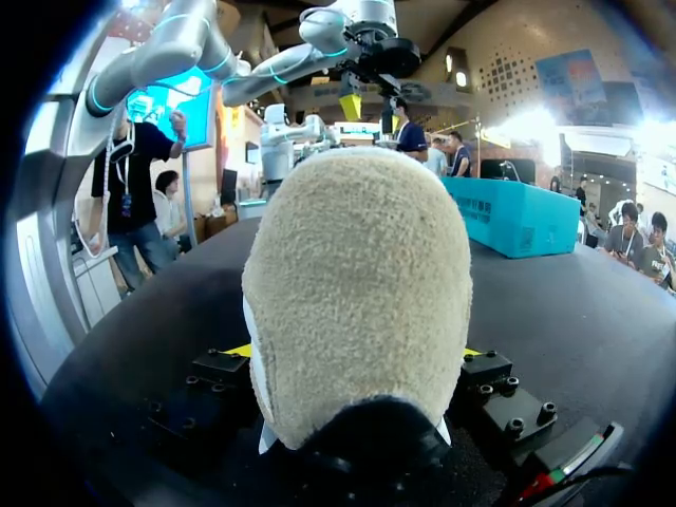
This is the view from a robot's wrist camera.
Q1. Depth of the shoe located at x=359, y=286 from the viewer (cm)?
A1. 4.1 cm.

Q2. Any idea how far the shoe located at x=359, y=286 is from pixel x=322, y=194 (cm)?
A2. 1.9 cm.

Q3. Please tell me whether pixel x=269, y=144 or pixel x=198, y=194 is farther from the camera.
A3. Pixel x=198, y=194.

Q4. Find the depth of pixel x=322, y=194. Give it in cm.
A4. 4.0 cm.

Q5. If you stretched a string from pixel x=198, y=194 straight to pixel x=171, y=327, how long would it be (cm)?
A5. 407.1 cm.

